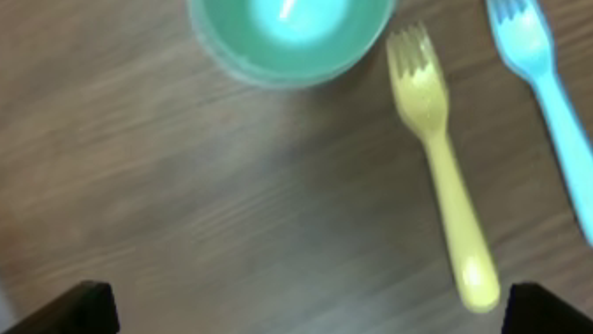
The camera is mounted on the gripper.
To move the yellow fork near [416, 71] toward the frame edge it is already nearest, should the wrist yaw left or right?
[a] left
[b] right
[a]
Hand placement for shoving the yellow fork near [416, 71] toward the gripper: right or left side of it, from the camera's view?
[a] left
[b] right
[b]
Viewing the camera frame through a mirror by mistake, on which side of the gripper would the pale blue fork near [521, 32] seem to be, left or right?
[a] left
[b] right
[a]
